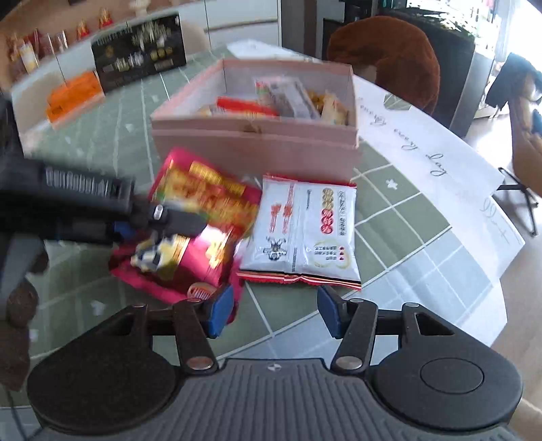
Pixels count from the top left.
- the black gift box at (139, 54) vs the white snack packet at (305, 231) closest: the white snack packet
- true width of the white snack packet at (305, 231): 0.08 m
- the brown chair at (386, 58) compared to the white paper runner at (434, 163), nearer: the white paper runner
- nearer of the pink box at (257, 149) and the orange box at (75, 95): the pink box
